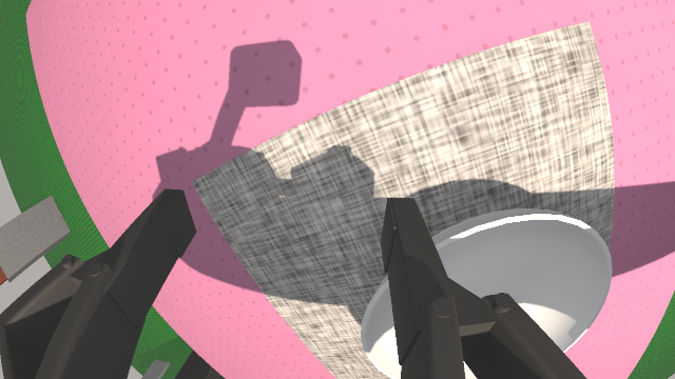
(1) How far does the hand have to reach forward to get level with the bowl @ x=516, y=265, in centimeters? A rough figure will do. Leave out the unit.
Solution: 4
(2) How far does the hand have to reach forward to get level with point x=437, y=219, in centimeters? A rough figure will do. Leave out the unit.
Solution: 6
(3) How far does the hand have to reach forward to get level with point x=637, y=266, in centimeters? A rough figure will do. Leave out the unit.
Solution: 2
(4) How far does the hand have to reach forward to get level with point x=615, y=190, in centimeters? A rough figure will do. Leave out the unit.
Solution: 4
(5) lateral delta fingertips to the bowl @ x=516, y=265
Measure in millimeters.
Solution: 152 right
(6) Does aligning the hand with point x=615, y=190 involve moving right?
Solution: Yes.
